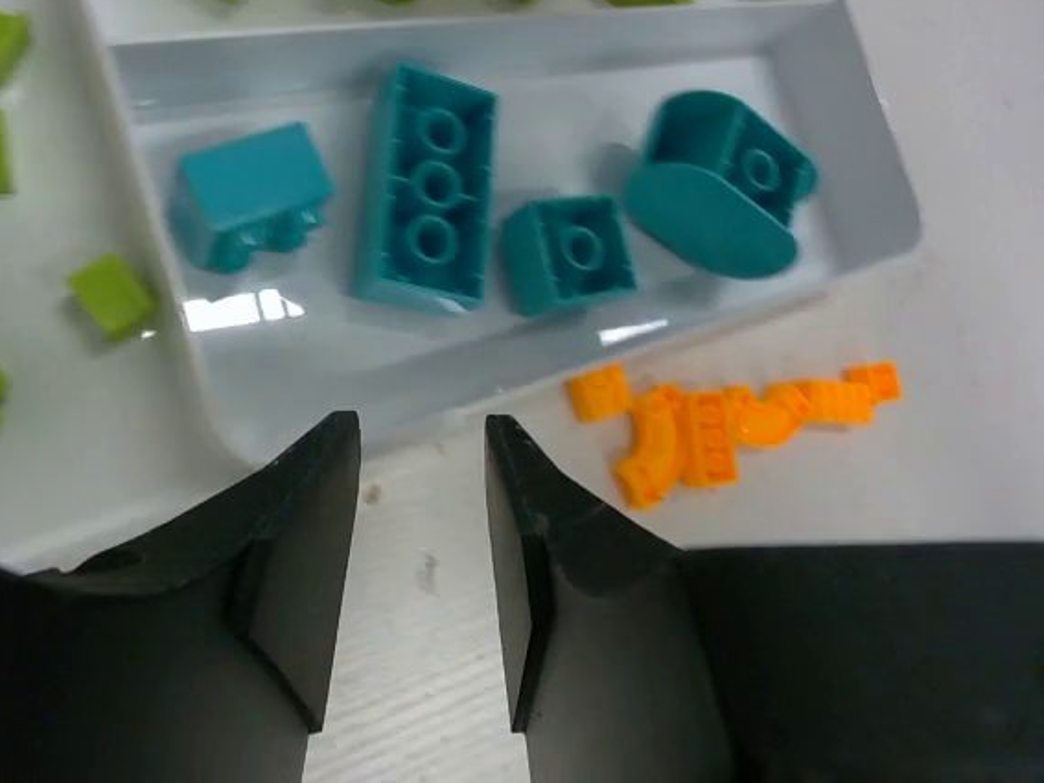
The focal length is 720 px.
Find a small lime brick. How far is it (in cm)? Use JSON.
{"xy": [105, 286], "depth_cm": 16.5}
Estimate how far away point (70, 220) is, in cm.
17.8
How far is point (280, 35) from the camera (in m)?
0.18
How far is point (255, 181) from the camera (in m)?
0.16
